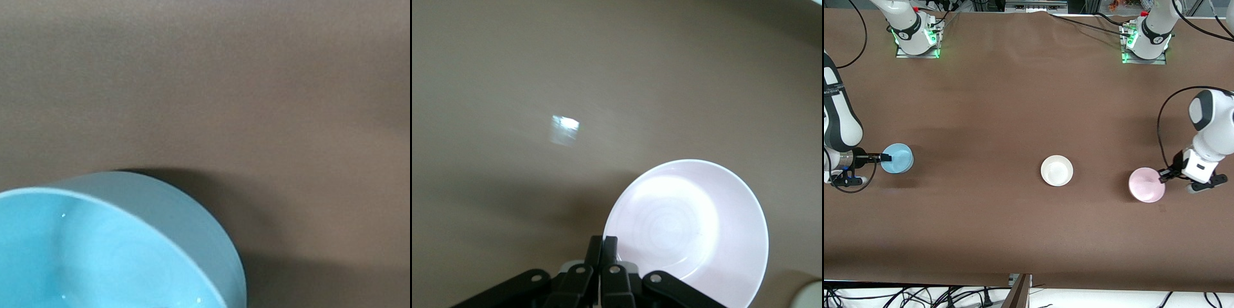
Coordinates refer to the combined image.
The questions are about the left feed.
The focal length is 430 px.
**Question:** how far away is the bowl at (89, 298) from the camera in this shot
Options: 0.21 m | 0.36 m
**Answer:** 0.21 m

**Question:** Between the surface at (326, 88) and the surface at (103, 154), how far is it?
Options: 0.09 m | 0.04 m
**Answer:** 0.09 m

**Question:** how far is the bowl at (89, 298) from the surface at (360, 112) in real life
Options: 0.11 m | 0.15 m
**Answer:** 0.15 m

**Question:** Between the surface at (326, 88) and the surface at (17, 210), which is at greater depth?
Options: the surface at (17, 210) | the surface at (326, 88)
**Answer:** the surface at (17, 210)

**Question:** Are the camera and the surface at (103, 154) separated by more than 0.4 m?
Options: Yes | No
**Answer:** No

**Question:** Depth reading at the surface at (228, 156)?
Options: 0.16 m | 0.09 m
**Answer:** 0.16 m

